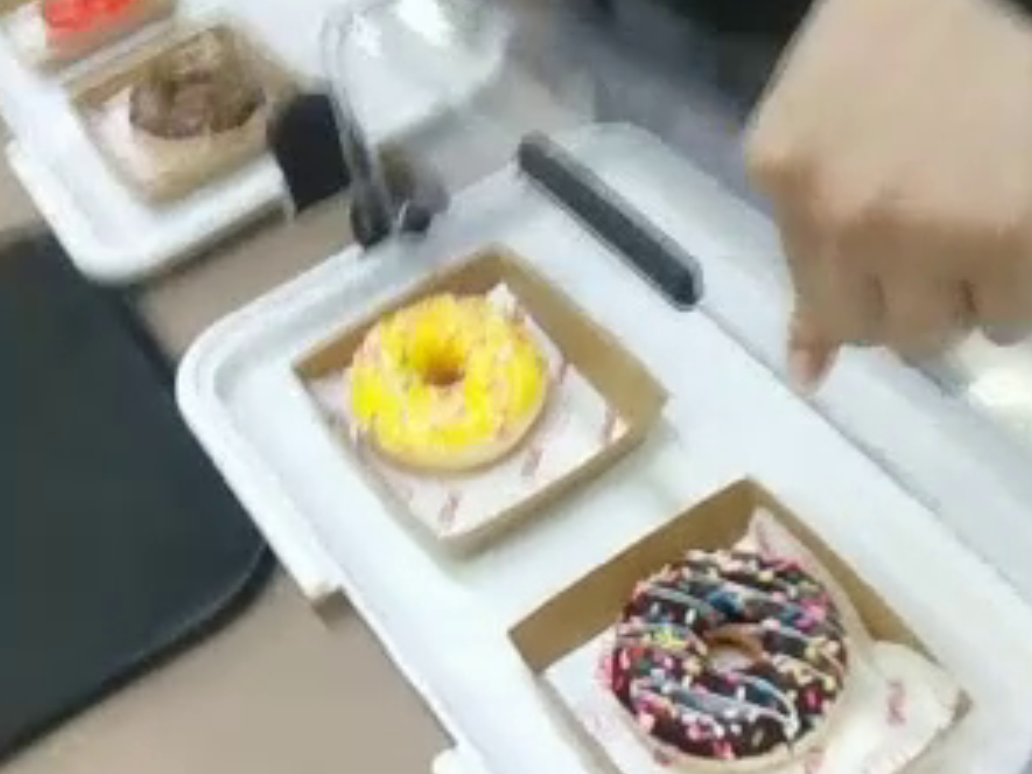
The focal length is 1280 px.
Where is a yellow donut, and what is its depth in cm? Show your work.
Position in the image: (449, 379)
Edges: (351, 383), (547, 383)
Size in pixels = 547 - 351 = 196 px
Physical size: about 8.6 cm
Depth = focal length * physical size / size in pixels = 1280 * 8.6 / 196 = 56.2 cm
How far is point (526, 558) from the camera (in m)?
0.53
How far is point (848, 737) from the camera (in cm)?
43.6
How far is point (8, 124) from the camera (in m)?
0.82
